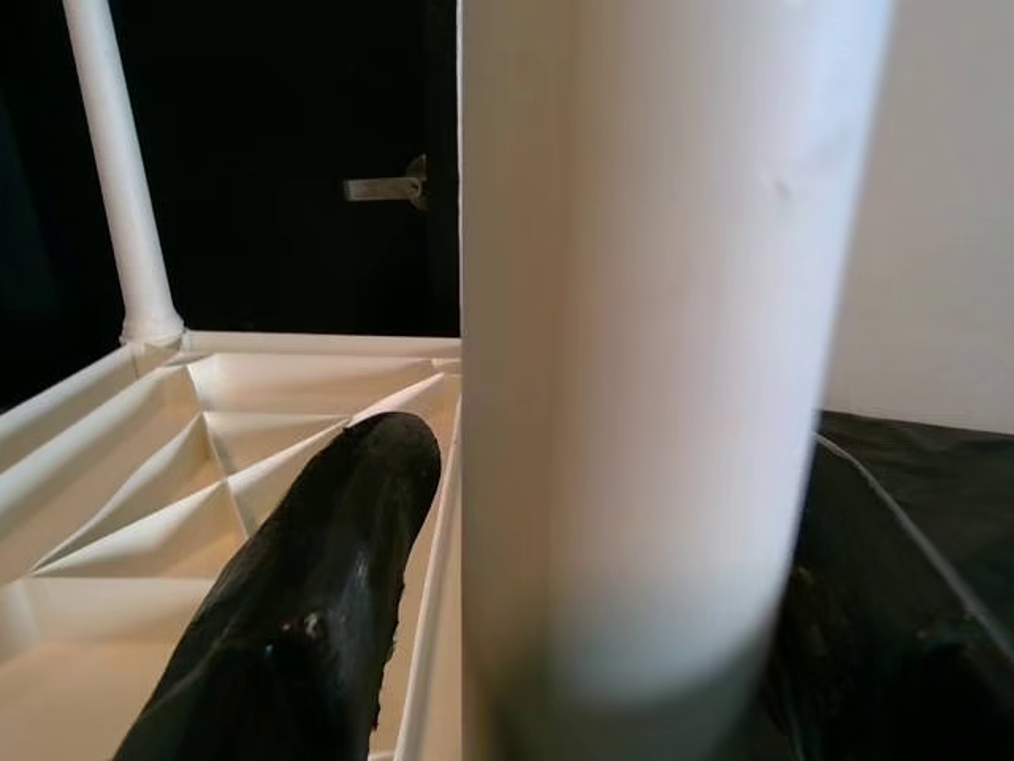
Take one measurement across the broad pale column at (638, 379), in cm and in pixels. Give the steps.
Real size ≈ 3.5 cm
Opposite edges: (466, 379), (821, 379)
Apparent size = 821 − 466 = 355 px
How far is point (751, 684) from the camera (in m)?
0.064
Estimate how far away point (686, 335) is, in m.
0.055
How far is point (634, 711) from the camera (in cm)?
6.2
